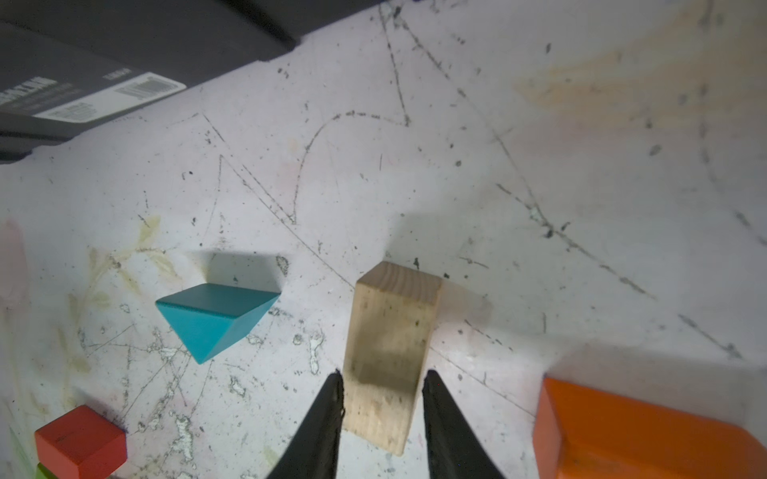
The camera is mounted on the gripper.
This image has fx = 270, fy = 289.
how much do we shift the wrist sideways to center the fingers on the orange block at [600, 434]
No need to be exact.
Maybe 7 cm to the right.
does the plain-wood block at [395, 303] fall within 5.6 cm of gripper tips
Yes or no?
yes
The orange block at [600, 434] is how far from the camera? No need to be exact.
It's roughly 9 cm from the lens.
